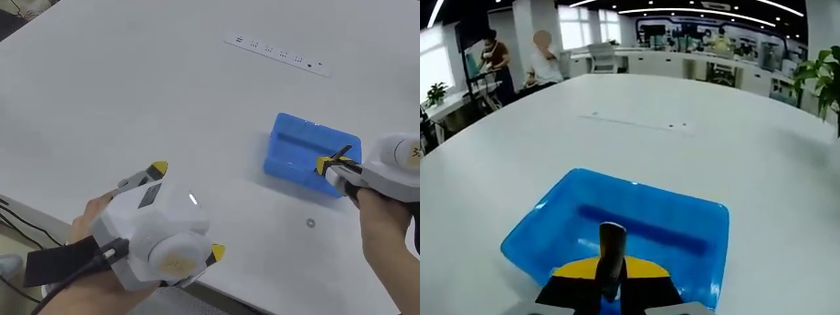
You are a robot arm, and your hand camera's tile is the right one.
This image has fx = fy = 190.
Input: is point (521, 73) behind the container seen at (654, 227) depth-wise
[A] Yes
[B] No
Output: A
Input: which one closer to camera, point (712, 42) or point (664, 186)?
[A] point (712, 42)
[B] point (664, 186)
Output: B
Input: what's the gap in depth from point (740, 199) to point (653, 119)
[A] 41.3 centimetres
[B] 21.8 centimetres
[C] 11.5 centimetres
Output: B
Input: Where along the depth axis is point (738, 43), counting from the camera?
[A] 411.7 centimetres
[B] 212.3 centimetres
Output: A
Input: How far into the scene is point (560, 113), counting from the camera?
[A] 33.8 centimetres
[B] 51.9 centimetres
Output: B
